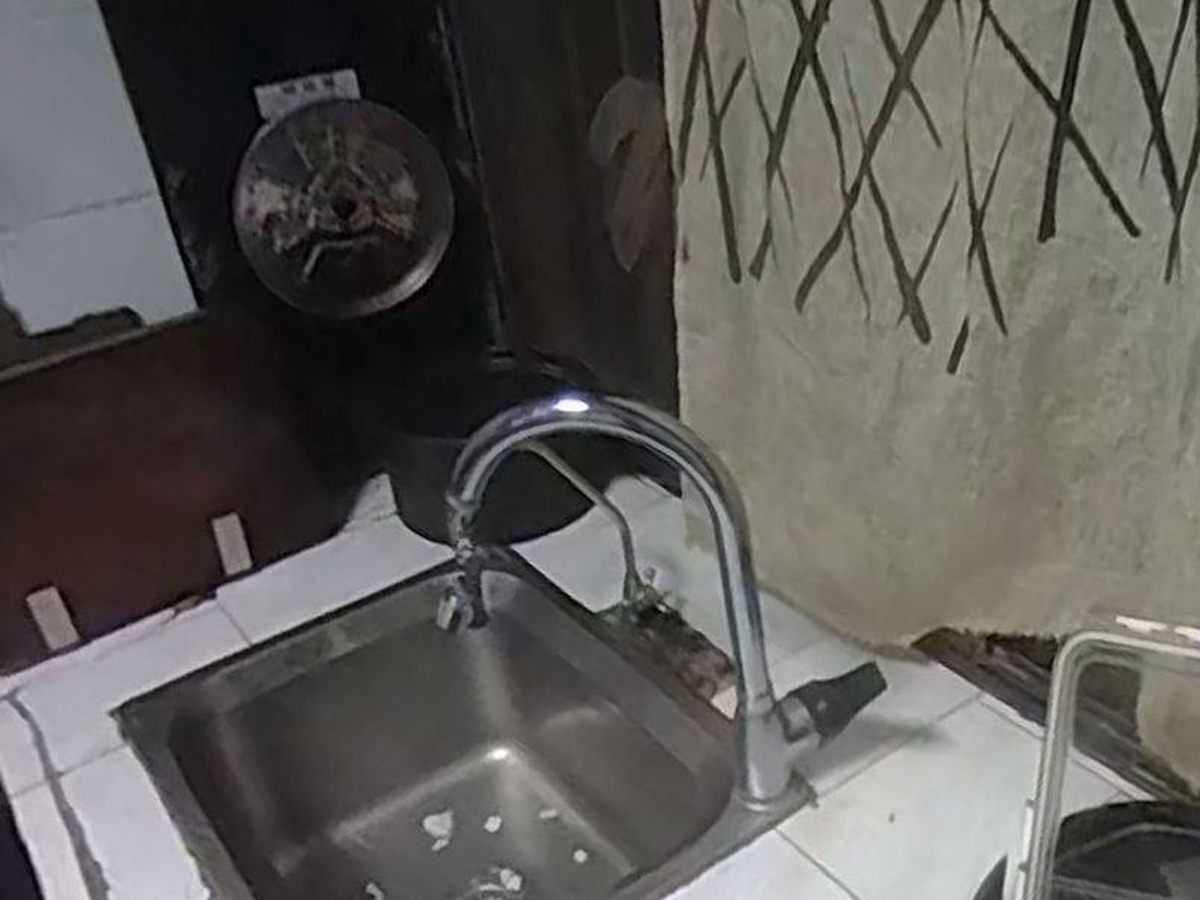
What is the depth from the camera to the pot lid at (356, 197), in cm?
129.0
